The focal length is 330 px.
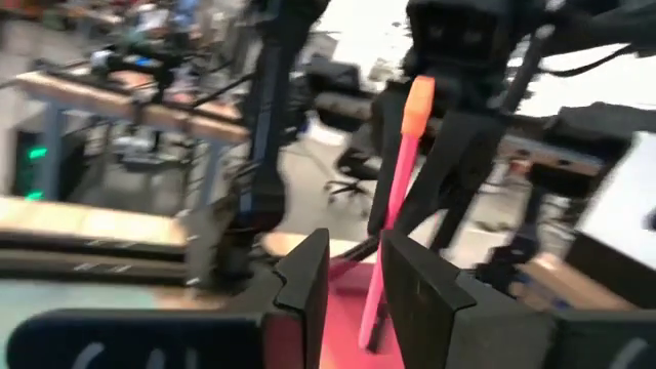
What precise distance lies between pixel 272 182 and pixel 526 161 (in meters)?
0.336

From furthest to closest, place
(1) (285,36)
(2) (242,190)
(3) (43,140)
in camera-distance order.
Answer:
(3) (43,140)
(2) (242,190)
(1) (285,36)

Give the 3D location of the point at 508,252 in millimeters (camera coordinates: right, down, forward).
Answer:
(397, 144, 733)

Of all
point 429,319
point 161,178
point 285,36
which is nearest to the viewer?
point 429,319

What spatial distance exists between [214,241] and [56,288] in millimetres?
186

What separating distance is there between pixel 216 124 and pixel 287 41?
1.153m

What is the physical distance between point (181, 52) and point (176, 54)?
3.8 cm

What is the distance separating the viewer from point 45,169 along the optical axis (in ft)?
4.282

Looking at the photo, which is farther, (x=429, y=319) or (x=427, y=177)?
(x=427, y=177)

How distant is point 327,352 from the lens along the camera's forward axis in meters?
0.430

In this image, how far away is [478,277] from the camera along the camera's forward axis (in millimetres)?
781

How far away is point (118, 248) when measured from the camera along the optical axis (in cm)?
46.6

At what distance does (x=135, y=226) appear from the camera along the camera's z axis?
54.2 centimetres

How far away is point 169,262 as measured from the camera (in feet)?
1.565

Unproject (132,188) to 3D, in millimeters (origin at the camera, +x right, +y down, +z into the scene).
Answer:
(-1340, 3, 2237)

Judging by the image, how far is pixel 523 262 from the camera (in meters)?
0.715

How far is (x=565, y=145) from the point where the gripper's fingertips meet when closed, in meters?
0.182

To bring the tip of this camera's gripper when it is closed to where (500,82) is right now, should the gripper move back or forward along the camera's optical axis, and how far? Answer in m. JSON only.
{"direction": "forward", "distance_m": 0.120}

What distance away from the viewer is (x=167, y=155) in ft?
8.599

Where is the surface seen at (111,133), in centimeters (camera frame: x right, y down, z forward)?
(-155.9, -38.4, 234.2)

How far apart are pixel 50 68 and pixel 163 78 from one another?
44.6cm

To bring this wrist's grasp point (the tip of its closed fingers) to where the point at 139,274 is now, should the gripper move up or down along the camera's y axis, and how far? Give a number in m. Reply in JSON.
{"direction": "down", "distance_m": 0.096}

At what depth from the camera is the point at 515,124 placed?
229 mm

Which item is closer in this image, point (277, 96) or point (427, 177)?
point (427, 177)

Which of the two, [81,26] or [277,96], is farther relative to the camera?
[81,26]

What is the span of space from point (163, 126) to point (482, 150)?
1.412 meters

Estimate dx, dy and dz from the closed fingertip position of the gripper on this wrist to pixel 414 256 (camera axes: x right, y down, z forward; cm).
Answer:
(1.1, -0.2, -2.6)
